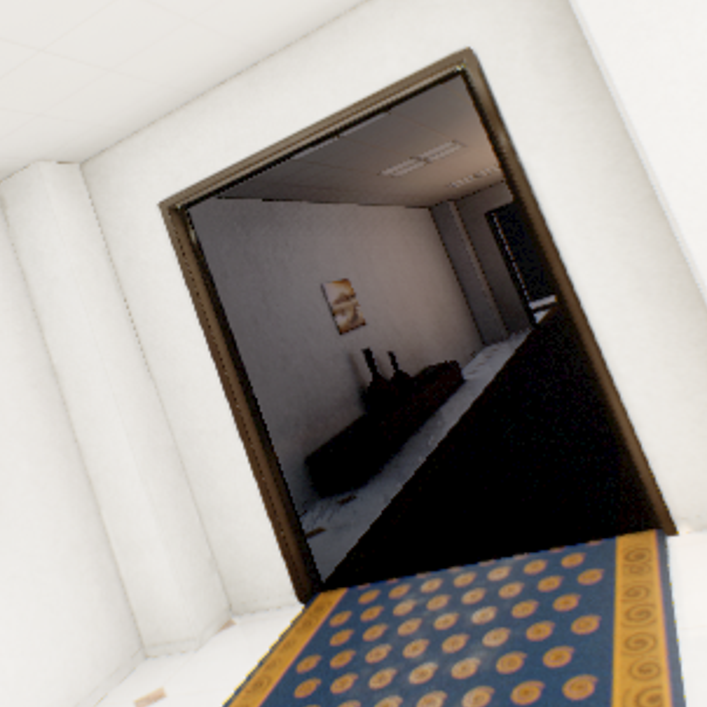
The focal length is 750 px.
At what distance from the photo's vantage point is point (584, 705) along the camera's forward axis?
109 inches

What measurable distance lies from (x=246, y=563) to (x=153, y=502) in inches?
28.0

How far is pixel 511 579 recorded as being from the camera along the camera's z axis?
3953 millimetres

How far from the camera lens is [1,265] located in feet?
14.0

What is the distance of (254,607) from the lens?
4.71m

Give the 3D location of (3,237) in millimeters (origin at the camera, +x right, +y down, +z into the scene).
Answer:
(-2194, -721, 4356)

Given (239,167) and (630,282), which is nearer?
(630,282)

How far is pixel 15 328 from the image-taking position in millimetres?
4252

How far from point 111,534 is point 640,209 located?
3388mm

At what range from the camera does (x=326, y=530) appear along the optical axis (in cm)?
599

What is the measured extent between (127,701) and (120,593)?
650 millimetres

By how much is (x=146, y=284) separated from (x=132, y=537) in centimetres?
152

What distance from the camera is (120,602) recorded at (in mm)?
4471

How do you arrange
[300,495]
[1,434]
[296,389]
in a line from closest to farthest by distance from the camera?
[1,434] → [300,495] → [296,389]

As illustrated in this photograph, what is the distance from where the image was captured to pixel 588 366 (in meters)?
3.96

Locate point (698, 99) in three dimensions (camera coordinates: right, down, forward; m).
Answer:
(1.37, -1.05, 3.17)

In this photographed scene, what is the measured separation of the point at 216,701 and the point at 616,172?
122 inches

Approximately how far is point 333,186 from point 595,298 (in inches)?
221

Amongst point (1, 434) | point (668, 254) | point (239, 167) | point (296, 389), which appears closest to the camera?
point (668, 254)

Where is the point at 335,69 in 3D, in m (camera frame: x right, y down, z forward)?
(-0.11, -1.58, 3.99)

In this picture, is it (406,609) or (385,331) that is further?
(385,331)

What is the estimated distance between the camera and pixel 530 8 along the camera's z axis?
3.65m
